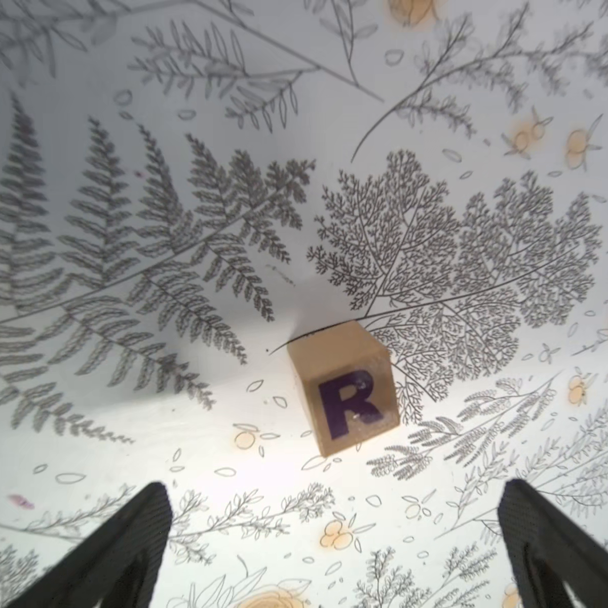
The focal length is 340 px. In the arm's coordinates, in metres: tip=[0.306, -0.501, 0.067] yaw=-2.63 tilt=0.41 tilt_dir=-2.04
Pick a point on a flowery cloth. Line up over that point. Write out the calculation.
Flowery cloth: pixel (103, 447)
Where the gripper would land: (292, 408)
Gap right in the image ≈ -0.067 m
Gap up in the image ≈ -0.003 m
Image right, in the arm's axes = (cos(yaw), sin(yaw)) = (cos(-2.63), sin(-2.63)) = (-0.872, -0.490)
Image up, in the arm's axes = (-sin(yaw), cos(yaw)) = (0.490, -0.872)
Move = gap right × image right + gap up × image up = -0.067 × (-0.872, -0.490) + (-0.003) × (0.490, -0.872) = (0.057, 0.035) m
Goal = tip + move = (0.306, -0.501) + (0.057, 0.035) = (0.363, -0.466) m
Length of the move = √(0.057² + 0.035²) = 0.067 m
Lined up already (within 0.02 m)? 0.067 ≥ 0.02, so no
